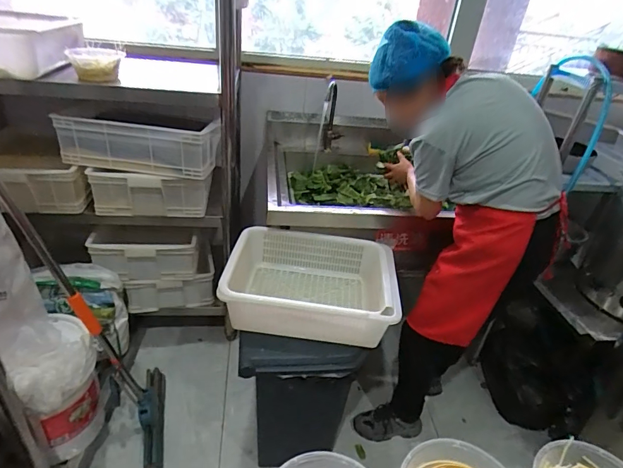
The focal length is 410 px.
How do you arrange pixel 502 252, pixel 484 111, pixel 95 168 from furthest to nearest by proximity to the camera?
1. pixel 95 168
2. pixel 502 252
3. pixel 484 111

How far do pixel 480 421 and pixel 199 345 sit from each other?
3.921 feet

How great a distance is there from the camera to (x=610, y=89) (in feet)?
4.22

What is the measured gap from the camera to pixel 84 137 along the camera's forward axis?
108.1 cm

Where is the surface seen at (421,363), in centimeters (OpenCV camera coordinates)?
(38.9, 45.6, 143.8)

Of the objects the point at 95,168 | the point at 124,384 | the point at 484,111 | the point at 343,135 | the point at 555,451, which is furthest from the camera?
the point at 343,135

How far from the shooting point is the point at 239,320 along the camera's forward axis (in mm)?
1099

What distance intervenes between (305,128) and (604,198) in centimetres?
125.5

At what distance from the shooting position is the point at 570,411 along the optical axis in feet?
4.70

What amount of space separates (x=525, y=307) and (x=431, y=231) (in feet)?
2.29

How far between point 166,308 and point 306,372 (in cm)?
75.9

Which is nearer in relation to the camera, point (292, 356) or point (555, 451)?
point (555, 451)

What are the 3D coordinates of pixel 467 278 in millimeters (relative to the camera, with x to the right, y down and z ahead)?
(412, 118, 1079)

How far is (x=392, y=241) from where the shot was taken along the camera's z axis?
1380 mm

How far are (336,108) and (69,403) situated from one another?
1.19m

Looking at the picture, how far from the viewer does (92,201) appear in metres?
1.24

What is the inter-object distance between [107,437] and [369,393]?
996 mm

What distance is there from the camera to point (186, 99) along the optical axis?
1.06m

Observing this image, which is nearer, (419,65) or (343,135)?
(419,65)

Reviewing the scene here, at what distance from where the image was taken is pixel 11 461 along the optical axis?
3.380 feet

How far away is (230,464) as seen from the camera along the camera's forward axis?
1397 mm

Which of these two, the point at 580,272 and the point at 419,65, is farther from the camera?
the point at 580,272

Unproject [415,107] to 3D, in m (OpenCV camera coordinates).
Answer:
(0.339, -0.413, 1.329)
